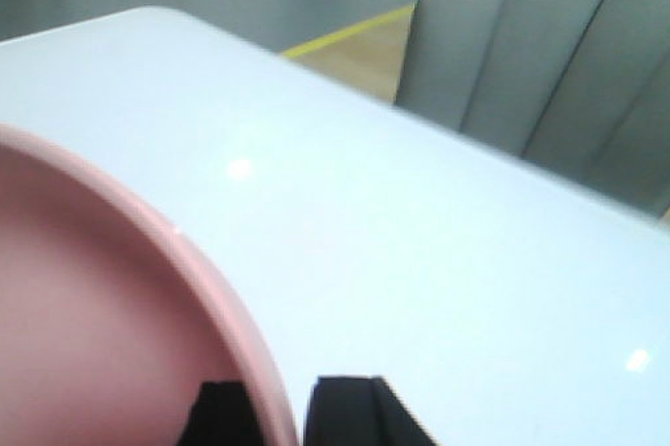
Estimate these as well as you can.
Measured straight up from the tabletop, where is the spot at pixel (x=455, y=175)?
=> 0 millimetres.
